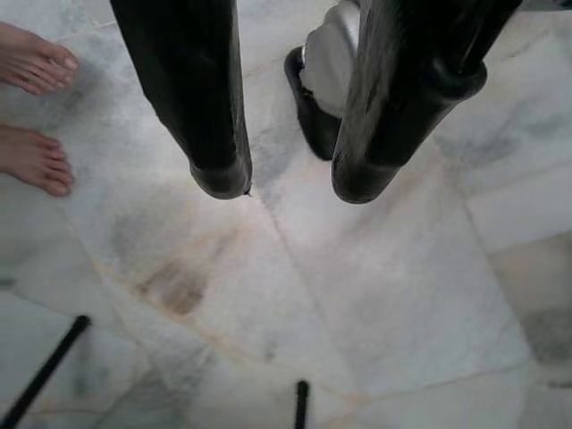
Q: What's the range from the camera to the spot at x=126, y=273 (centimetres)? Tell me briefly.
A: It's 62.7 cm away.
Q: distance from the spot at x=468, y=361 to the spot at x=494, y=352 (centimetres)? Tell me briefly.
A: Roughly 4.9 cm.
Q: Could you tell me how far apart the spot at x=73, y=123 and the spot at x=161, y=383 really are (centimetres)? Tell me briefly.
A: I'd say 48.1 cm.
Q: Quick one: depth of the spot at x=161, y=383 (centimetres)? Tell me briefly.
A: Looks like 64.5 cm.
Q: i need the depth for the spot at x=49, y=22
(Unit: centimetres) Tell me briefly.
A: Roughly 58.5 cm.
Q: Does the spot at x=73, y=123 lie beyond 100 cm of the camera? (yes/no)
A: no
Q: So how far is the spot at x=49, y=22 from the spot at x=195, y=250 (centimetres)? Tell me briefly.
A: The distance is about 44.4 cm.
